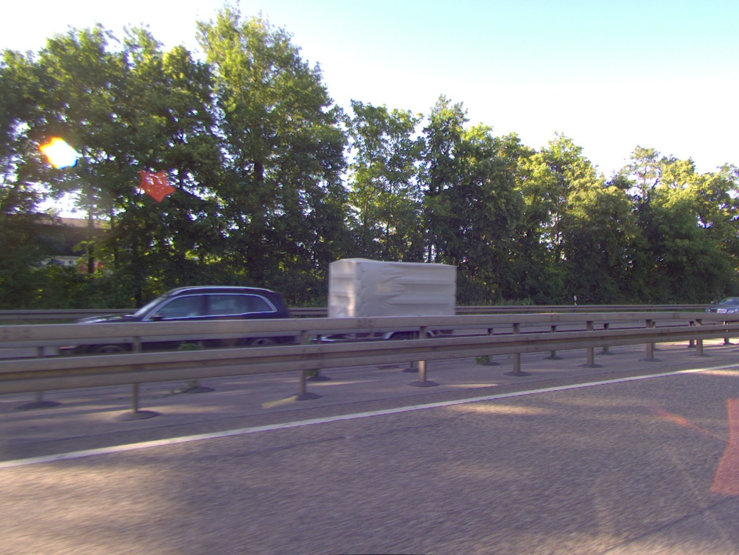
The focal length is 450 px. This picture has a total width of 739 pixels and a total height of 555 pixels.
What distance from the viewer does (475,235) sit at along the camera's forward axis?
92.7 ft

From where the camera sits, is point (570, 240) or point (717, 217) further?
point (717, 217)

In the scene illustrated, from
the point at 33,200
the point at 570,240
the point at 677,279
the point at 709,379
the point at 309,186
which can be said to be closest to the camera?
the point at 709,379

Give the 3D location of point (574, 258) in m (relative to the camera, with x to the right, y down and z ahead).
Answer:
(15.39, -1.37, 33.67)

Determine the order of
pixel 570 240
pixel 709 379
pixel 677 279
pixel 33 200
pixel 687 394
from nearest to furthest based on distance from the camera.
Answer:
pixel 687 394, pixel 709 379, pixel 33 200, pixel 570 240, pixel 677 279

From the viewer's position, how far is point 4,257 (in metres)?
17.8

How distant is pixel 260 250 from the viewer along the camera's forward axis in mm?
22352

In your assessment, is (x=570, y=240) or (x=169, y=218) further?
(x=570, y=240)

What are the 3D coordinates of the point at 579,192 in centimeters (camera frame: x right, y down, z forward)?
(1524, -591, 3251)

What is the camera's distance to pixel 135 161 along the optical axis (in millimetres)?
18710

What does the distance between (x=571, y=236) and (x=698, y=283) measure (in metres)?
16.7

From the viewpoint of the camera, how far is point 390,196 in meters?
29.2

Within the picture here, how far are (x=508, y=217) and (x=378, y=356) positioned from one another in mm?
22390

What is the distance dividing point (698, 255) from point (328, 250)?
30.7 m

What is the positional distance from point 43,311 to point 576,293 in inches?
1257

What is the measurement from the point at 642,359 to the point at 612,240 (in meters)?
27.1

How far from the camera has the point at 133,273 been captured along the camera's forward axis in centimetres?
2011

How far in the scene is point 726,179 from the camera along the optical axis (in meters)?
40.6

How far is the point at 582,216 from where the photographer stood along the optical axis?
33.1m

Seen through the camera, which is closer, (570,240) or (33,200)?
(33,200)

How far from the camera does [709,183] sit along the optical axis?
39.4m

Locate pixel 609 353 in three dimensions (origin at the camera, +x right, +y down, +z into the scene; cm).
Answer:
(585, 177, 1089)

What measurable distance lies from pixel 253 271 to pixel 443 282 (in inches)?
500
